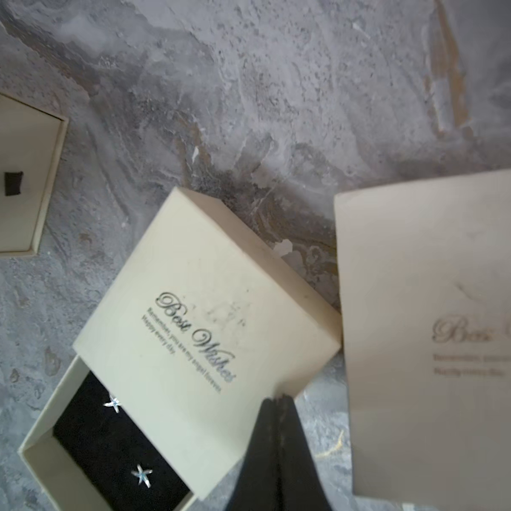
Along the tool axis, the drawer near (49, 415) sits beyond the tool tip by 0.040 metres.
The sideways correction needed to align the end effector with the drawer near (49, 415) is 0.129 metres left.
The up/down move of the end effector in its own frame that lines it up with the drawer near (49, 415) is 0.059 metres down.
